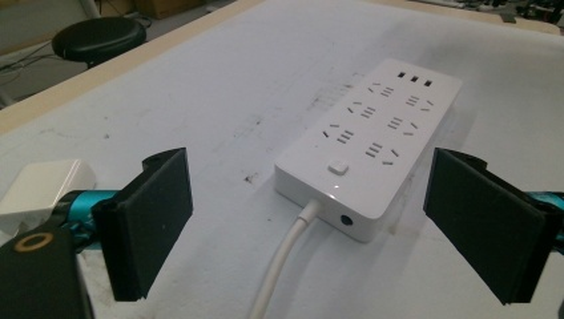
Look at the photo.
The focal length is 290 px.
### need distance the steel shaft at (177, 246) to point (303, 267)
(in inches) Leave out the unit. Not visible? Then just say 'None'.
None

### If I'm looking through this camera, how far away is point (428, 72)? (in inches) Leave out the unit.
12.0

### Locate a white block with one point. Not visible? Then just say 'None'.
(43, 185)

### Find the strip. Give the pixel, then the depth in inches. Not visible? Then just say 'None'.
(371, 142), 9.0 in

